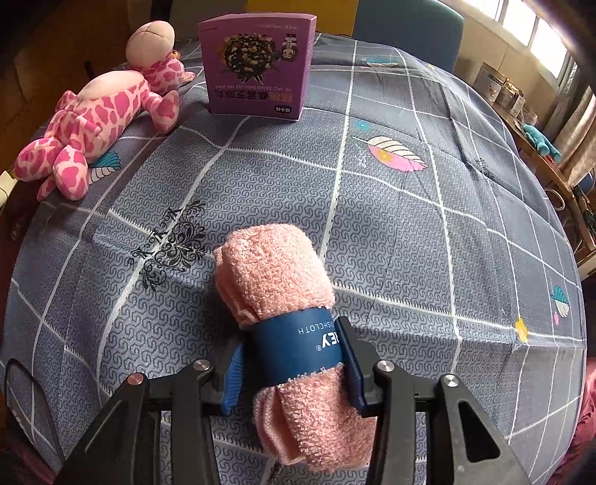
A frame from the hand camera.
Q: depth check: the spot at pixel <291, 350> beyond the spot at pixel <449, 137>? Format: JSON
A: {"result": false}
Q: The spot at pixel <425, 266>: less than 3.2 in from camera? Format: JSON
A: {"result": false}
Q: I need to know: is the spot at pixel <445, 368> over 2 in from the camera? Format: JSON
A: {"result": true}
